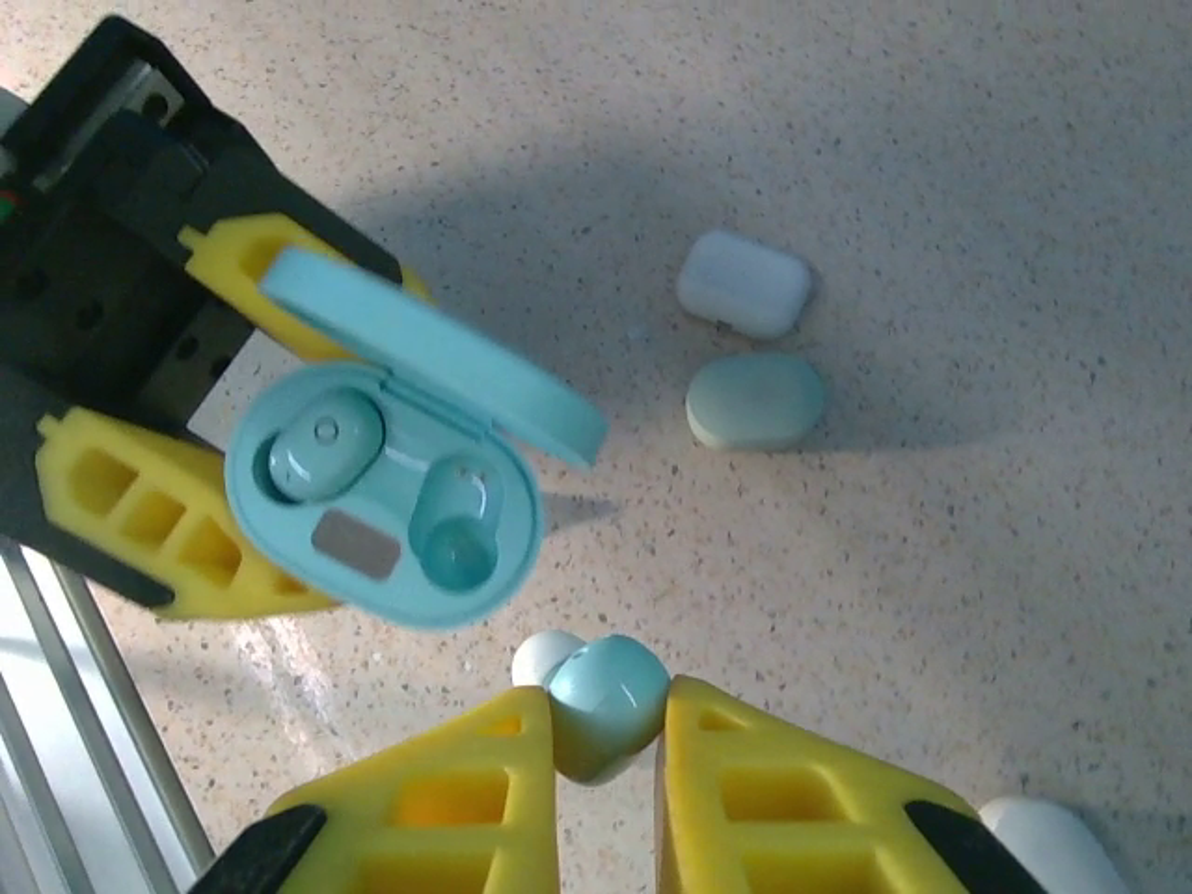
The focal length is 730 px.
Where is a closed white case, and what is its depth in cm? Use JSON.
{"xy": [745, 284], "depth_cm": 34.1}
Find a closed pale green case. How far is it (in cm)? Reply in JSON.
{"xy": [755, 403], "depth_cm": 31.8}
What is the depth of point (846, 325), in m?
0.354
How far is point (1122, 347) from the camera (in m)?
0.341
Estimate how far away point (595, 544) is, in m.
0.330
